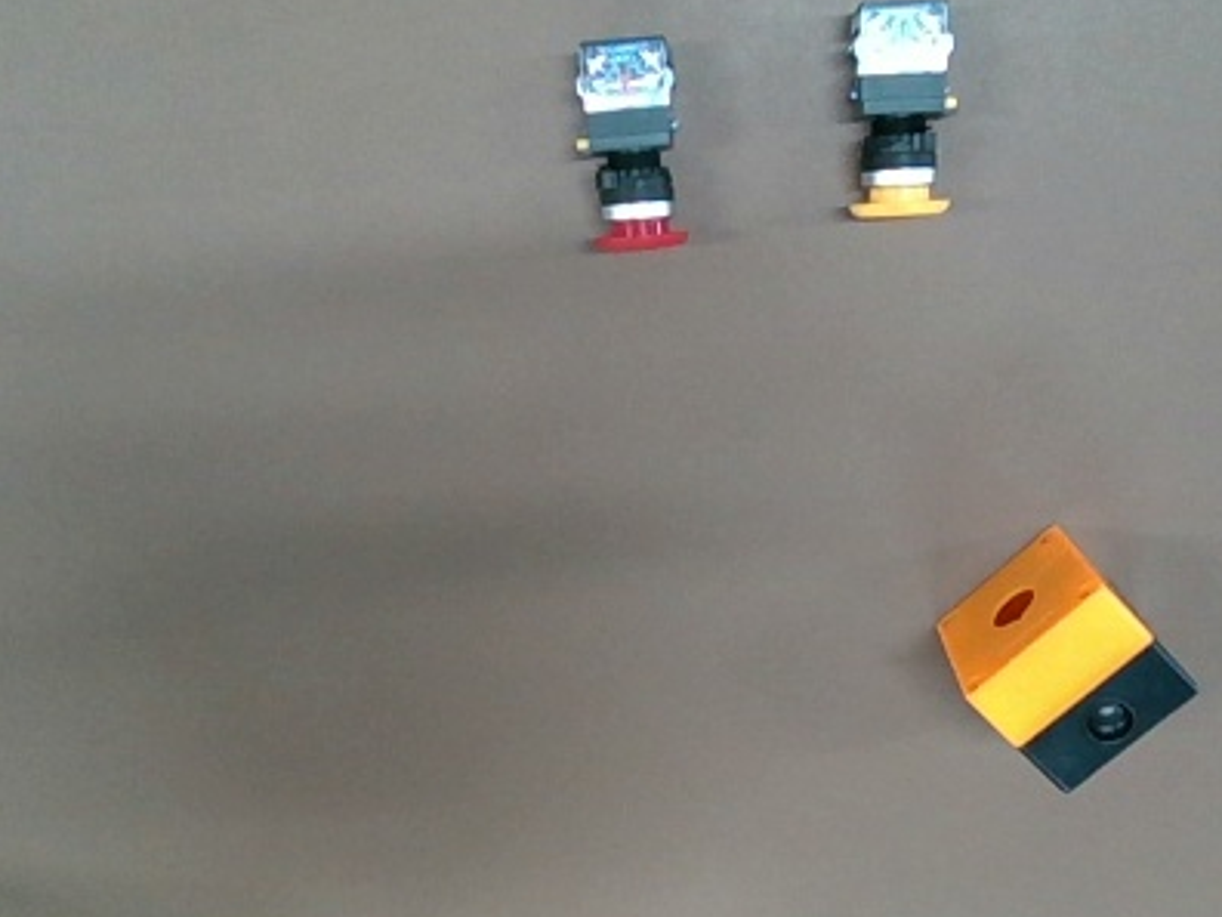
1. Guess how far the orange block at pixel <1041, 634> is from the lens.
480 mm
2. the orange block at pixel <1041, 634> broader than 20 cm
no
